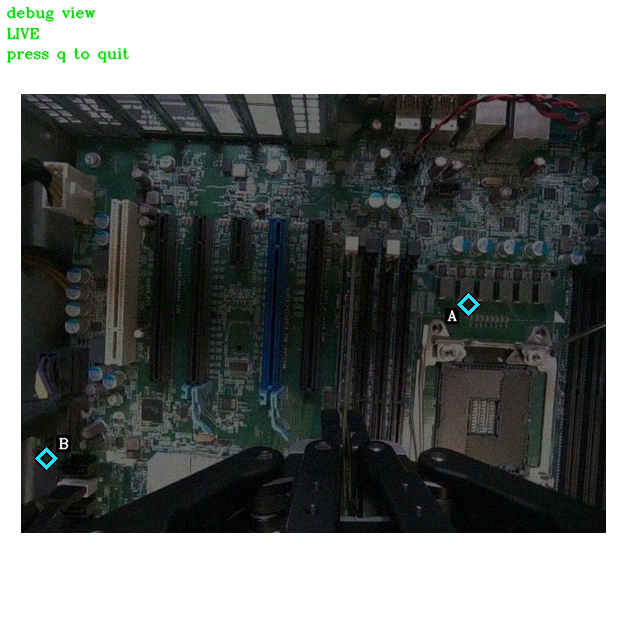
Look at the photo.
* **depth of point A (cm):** 19.5
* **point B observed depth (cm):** 19.4
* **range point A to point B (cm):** 24.5
